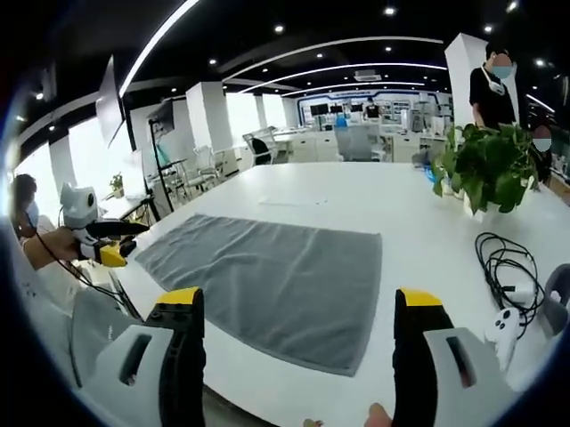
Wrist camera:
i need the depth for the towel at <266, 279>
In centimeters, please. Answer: 35.7 centimeters
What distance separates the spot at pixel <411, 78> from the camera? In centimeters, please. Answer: 442.5 centimeters
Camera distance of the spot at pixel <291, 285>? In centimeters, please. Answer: 33.7 centimeters
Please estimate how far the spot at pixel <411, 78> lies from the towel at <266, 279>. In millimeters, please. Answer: 7440 millimeters
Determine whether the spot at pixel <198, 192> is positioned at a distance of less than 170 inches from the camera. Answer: yes
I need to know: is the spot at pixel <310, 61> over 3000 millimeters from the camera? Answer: yes
